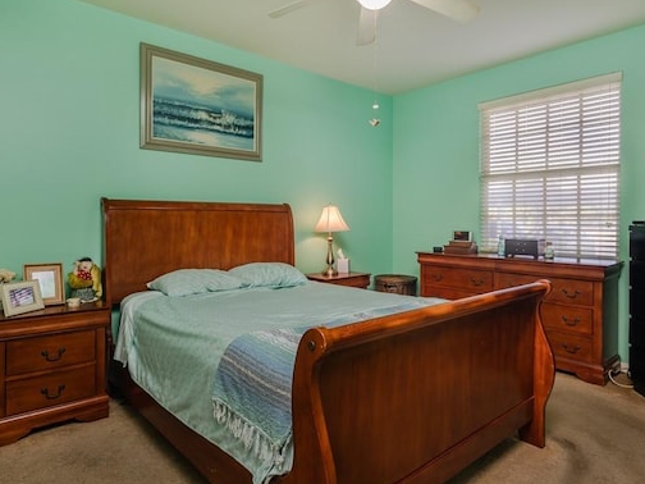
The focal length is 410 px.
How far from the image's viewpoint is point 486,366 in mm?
1898

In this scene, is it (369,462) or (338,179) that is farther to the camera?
(338,179)

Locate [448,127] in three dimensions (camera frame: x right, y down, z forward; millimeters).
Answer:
(1330, -1213, 4372)

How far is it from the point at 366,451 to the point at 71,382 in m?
1.84

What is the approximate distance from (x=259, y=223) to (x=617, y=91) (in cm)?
306

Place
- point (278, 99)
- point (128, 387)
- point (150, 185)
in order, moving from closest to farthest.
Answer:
1. point (128, 387)
2. point (150, 185)
3. point (278, 99)

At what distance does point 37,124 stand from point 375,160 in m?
3.23

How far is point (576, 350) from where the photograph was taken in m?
3.10

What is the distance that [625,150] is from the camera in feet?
10.7

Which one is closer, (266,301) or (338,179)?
(266,301)

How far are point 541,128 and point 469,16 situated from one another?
1.99 metres

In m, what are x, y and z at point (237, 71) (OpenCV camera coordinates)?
(-0.72, -1.45, 3.45)

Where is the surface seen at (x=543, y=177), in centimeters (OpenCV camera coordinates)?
(199, -58, 376)

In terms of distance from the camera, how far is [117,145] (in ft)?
9.48

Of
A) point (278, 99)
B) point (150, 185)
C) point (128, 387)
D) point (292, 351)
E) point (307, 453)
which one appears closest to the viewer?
point (307, 453)

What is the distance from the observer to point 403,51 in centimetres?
355

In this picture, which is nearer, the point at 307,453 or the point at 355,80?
the point at 307,453

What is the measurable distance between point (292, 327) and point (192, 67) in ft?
7.82

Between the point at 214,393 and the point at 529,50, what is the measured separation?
373 centimetres

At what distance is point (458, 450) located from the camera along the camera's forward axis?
1.73 meters

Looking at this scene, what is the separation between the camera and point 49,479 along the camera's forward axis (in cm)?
183

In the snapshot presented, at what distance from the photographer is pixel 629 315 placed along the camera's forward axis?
3202mm

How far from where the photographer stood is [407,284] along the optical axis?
14.1 ft
